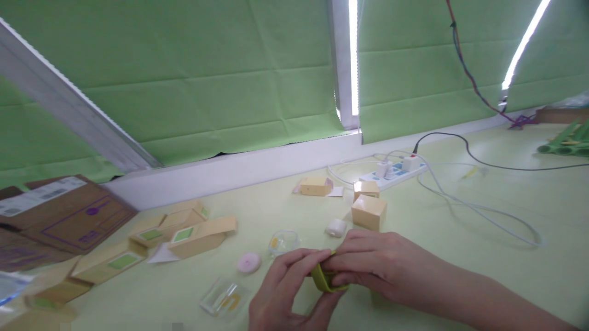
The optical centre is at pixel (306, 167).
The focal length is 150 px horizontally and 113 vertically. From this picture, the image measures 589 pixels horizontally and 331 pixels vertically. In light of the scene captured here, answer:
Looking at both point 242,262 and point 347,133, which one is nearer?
point 242,262

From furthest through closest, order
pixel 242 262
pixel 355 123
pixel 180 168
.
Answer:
1. pixel 355 123
2. pixel 180 168
3. pixel 242 262

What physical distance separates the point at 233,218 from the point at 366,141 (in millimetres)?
549

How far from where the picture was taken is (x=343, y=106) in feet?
1.884

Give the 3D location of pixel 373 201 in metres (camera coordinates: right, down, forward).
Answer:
(0.125, 0.084, 0.280)

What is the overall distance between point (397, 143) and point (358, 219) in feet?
1.754

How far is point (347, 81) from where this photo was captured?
1.719 ft

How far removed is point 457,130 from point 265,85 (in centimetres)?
85.7

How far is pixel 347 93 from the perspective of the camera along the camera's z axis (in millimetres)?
549

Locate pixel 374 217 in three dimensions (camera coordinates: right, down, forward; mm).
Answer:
(115, 114, 257)

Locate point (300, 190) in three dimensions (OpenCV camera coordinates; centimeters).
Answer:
(-2.1, 8.9, 44.6)

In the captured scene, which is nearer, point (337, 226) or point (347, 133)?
point (337, 226)

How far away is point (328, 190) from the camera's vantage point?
1.378 ft

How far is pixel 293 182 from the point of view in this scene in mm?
524

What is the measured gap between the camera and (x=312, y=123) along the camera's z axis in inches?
23.49

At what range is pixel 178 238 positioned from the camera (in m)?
0.292

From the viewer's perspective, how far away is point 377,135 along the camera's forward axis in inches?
22.93

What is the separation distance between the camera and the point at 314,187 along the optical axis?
1.369 ft

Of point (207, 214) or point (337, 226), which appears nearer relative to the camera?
point (337, 226)

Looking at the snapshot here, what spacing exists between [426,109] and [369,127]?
28.5 cm

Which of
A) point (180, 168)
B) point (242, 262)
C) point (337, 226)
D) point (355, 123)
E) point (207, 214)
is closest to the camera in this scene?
point (242, 262)

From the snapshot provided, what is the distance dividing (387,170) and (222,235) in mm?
447

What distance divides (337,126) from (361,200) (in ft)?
1.439
